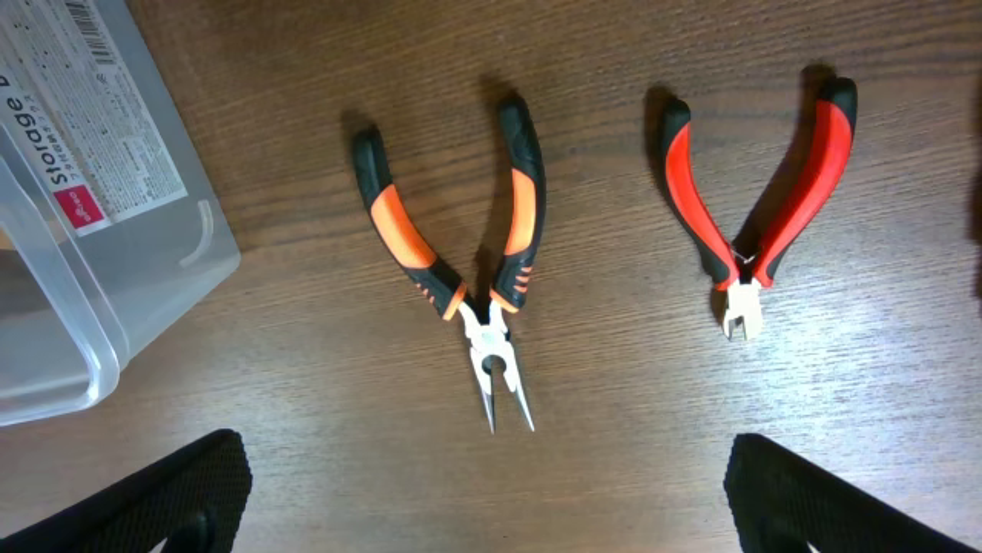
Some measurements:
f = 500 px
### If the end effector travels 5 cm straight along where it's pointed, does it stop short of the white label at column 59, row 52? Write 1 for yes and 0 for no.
1

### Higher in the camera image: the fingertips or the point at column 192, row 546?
In the camera image, the fingertips appear higher than the point at column 192, row 546.

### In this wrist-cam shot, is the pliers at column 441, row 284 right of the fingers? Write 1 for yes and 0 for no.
0

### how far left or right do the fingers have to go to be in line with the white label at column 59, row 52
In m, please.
0.15 m left or so.

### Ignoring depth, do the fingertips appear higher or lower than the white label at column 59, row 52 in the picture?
In the picture, the fingertips appear lower than the white label at column 59, row 52.

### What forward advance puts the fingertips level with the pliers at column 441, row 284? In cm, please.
13 cm from the fingertips.

